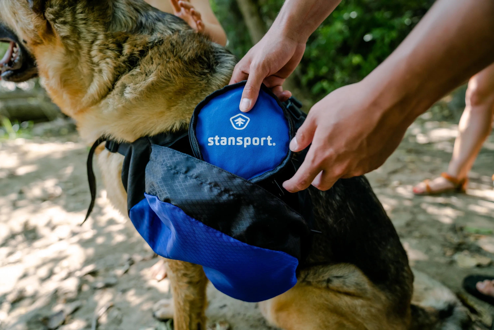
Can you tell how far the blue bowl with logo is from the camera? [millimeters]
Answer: The scene depth at the blue bowl with logo is 446 millimeters.
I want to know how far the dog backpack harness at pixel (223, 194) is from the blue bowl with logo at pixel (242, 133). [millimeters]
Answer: The direct distance between the dog backpack harness at pixel (223, 194) and the blue bowl with logo at pixel (242, 133) works out to 89 millimeters.
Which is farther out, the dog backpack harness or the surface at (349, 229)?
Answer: Comparing the surface at (349, 229) and the dog backpack harness, the more distant object is the surface at (349, 229).
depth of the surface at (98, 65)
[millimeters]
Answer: The picture puts the surface at (98, 65) at a depth of 583 millimeters.
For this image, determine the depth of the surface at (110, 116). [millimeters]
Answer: The estimated depth of the surface at (110, 116) from the camera is 595 millimeters.
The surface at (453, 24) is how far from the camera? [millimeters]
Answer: Along the camera's viewing axis, the surface at (453, 24) is 294 millimeters out.
